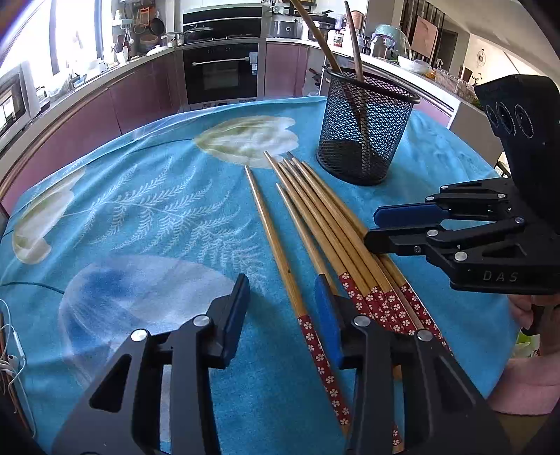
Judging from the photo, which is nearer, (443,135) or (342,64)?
(443,135)

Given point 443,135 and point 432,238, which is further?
point 443,135

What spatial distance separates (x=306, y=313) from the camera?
0.118 metres

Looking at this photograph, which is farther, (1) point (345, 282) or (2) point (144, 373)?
(1) point (345, 282)

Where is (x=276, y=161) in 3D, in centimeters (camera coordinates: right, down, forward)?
(-0.5, -6.5, 21.0)

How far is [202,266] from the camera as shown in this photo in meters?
0.134

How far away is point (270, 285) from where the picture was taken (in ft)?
0.428

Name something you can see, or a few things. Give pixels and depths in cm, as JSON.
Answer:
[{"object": "chopsticks", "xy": [326, 224], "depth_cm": 15.8}, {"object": "blue floral cloth", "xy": [147, 210], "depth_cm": 15.8}, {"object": "lone chopstick", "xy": [277, 249], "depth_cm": 14.4}]

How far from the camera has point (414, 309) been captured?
116 mm

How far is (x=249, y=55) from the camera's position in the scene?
5.332 ft

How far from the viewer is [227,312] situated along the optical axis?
84 millimetres

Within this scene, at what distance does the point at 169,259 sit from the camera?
0.438 ft

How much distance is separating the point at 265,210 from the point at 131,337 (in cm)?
12.8

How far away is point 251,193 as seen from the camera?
0.180m

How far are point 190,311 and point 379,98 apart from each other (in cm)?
19.8

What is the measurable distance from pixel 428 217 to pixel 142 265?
0.686 ft

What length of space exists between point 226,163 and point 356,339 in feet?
0.622

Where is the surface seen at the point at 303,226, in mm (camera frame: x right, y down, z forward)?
(16, 0, 158)
